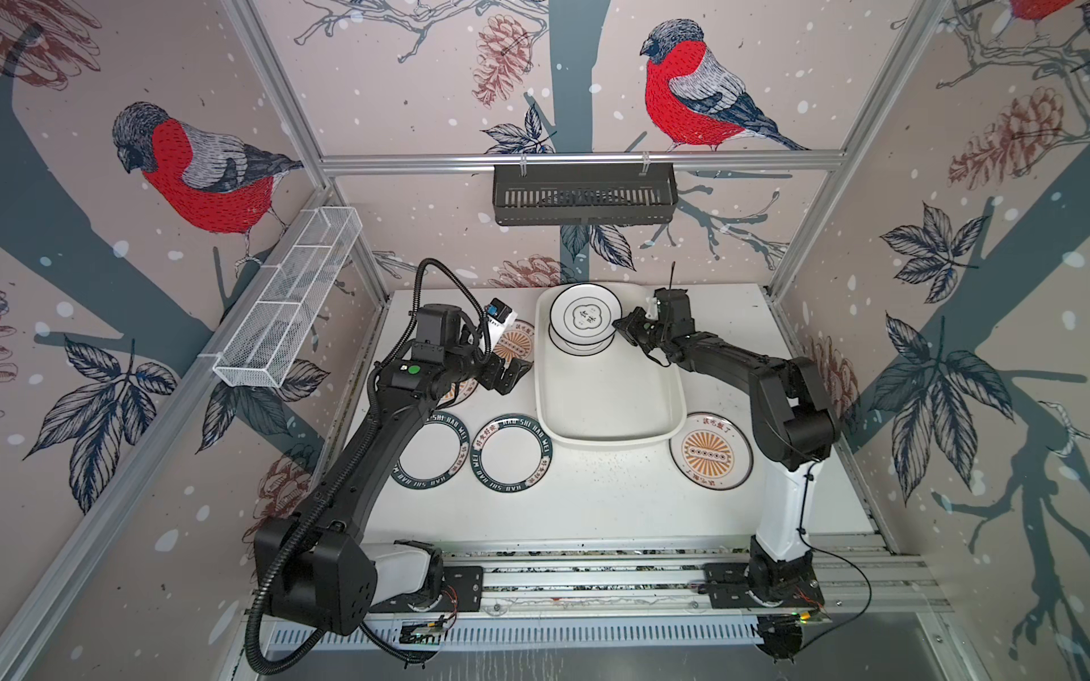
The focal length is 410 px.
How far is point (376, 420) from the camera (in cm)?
49.9
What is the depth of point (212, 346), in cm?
65.3
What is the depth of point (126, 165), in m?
0.56
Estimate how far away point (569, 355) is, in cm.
106.8
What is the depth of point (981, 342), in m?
0.64
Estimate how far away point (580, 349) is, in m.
1.08
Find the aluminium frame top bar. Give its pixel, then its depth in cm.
(783, 160), 94.0 cm
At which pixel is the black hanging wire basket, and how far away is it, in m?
(522, 195), 0.956 m
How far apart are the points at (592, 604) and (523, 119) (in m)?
0.98
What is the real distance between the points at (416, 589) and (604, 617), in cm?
33.3
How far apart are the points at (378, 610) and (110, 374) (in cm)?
54.4
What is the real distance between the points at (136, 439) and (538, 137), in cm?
87.4
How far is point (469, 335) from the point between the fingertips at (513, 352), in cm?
10.7
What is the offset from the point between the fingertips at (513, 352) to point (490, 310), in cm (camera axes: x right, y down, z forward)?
-2.4, -7.5, -12.7
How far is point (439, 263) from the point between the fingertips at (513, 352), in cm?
23.3
